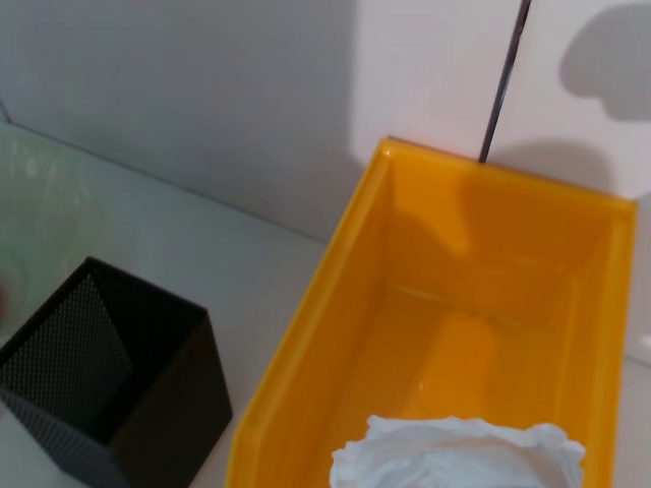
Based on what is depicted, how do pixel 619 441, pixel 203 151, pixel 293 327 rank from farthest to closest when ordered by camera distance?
1. pixel 203 151
2. pixel 619 441
3. pixel 293 327

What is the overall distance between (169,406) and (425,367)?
17.1cm

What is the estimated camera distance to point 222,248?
1.492ft

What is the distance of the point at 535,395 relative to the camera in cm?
36.8

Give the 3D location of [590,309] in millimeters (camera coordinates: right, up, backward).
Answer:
(127, -32, -305)

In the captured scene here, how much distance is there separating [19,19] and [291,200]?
22.9cm

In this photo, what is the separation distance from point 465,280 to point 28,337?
9.96 inches

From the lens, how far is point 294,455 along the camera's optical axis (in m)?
0.30

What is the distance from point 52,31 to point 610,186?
0.37 metres

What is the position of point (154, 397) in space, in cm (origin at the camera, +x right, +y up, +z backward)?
(-7.6, -6.5, -26.6)

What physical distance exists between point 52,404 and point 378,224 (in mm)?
196

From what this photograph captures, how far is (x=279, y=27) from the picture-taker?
33.7 centimetres

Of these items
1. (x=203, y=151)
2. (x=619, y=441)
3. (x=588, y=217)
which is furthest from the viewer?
(x=203, y=151)

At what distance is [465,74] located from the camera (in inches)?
12.06

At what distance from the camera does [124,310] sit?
322mm

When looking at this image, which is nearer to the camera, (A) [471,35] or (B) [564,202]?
(A) [471,35]

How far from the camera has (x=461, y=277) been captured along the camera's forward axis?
398 mm

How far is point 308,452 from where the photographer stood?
33.6cm

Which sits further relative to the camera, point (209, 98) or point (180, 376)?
point (209, 98)

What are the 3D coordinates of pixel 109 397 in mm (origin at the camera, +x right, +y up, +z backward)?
(-130, -89, -363)

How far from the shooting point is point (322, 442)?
1.170 feet

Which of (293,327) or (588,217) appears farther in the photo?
(588,217)

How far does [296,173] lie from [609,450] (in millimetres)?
253
